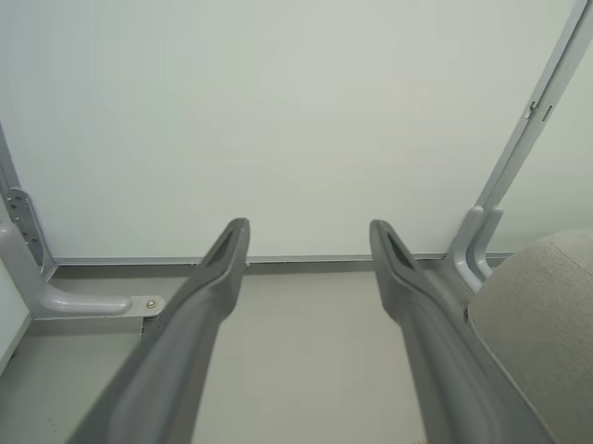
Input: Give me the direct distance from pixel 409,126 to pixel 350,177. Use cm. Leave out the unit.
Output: 14.2
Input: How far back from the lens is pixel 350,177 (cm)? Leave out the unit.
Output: 58.5
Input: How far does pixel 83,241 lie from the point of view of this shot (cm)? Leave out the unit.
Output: 53.6
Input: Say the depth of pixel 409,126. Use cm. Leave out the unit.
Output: 54.9
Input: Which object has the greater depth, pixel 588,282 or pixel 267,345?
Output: pixel 267,345
